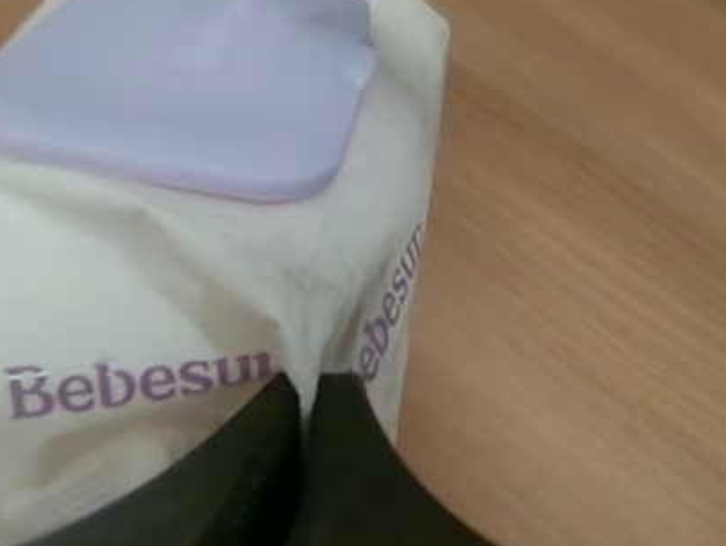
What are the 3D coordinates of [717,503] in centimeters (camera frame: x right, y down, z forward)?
(11.9, 7.8, 23.4)

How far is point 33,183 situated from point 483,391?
0.522 ft

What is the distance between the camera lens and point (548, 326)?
0.831ft

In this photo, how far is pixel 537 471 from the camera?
0.727 feet

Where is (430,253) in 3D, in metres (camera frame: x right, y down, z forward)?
(0.025, -0.007, 0.255)

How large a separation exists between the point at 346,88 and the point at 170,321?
0.065 meters

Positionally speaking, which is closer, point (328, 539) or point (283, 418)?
point (328, 539)

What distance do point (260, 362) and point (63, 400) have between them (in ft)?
0.103

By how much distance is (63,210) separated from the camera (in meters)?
0.114

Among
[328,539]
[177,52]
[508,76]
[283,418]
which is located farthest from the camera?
[508,76]

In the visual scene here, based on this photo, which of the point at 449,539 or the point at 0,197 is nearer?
the point at 449,539

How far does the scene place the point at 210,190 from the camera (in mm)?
119

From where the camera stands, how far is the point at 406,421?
0.218 metres

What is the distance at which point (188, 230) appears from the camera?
112 mm

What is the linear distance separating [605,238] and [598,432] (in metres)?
0.088

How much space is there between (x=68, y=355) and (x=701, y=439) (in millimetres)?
219

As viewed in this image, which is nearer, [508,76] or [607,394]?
[607,394]

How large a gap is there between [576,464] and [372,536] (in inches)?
6.98

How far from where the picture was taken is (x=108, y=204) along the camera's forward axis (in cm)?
11.3

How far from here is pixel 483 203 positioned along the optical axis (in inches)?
10.92

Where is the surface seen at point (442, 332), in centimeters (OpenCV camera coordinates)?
(2.7, 2.0, 23.9)

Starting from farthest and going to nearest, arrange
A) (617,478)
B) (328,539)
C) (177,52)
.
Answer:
1. (617,478)
2. (177,52)
3. (328,539)

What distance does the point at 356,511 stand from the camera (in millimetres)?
74
